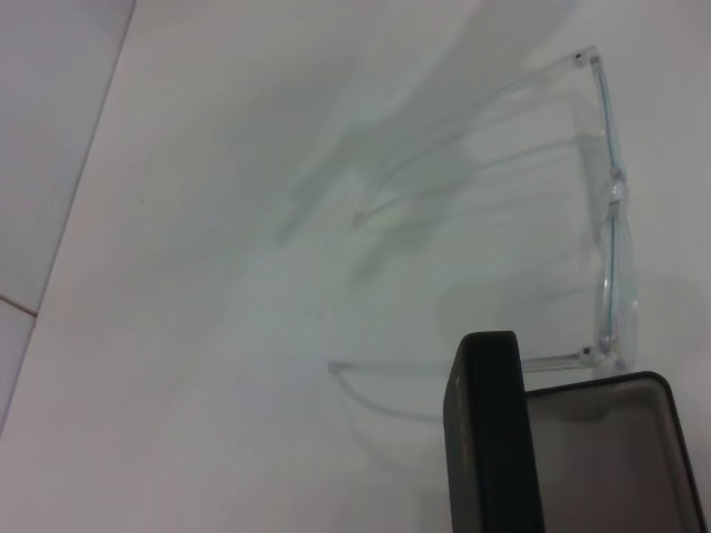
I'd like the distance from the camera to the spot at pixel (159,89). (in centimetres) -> 54.9 centimetres
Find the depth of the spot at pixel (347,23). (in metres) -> 0.462 metres
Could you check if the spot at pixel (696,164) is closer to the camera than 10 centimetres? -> No
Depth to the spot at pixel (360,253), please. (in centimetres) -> 36.1 centimetres
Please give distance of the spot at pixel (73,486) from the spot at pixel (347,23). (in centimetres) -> 33.8 centimetres
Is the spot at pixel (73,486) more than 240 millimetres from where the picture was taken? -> Yes
